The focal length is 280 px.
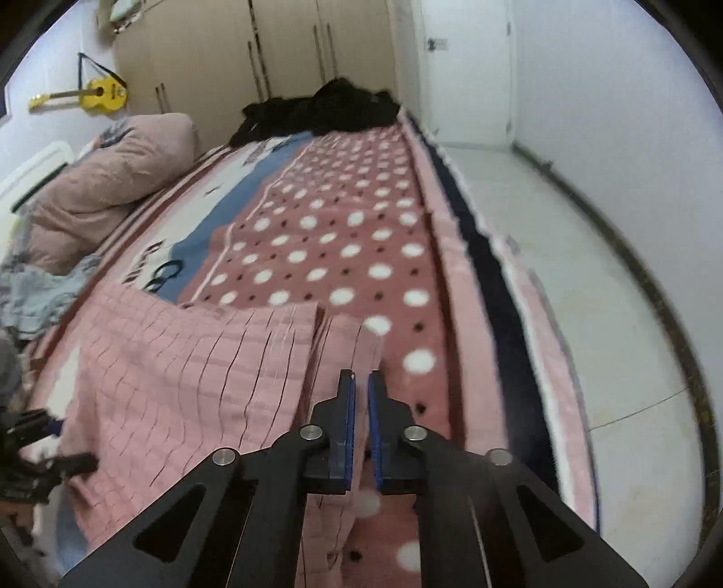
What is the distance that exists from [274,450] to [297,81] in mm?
1981

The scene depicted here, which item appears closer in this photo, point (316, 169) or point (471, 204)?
point (471, 204)

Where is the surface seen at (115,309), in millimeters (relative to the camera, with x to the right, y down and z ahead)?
(-212, 2, 179)

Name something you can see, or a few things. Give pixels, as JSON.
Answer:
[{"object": "pants", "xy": [181, 376]}, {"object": "pink pillow", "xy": [113, 177]}]

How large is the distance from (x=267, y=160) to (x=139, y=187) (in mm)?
469

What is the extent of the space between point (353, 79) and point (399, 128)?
1.179 m

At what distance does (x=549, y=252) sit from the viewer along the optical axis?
102.7 centimetres

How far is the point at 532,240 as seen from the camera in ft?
3.604

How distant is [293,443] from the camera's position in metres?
0.073

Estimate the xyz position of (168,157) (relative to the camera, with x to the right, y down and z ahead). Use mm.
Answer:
(-611, -493, 660)

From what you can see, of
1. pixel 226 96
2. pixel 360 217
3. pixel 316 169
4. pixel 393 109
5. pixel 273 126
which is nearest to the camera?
pixel 360 217

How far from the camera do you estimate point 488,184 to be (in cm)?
153.4

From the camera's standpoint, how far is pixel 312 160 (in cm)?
52.6

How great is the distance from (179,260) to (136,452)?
28.7 cm

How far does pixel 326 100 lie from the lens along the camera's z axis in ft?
2.100

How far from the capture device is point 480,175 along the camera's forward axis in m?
1.628

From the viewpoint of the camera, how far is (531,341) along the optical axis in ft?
0.593

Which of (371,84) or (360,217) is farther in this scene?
(371,84)
